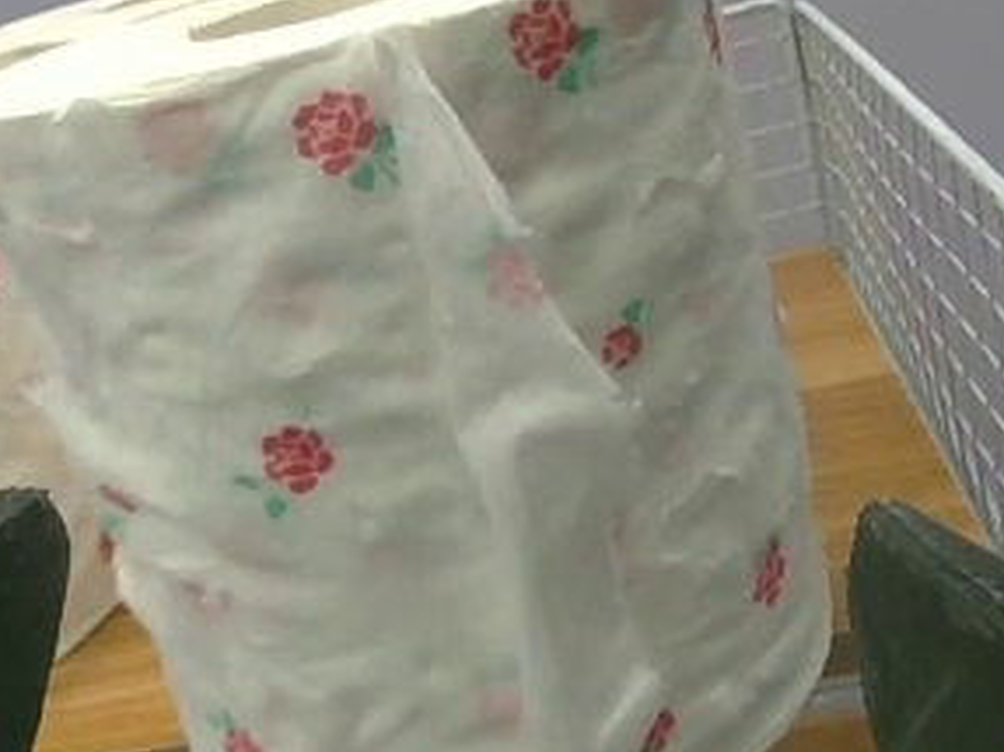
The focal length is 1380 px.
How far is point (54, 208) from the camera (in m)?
0.165
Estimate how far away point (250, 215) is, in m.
0.157
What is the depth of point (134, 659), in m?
0.271
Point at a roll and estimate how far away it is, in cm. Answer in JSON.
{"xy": [383, 246], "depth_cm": 15.6}
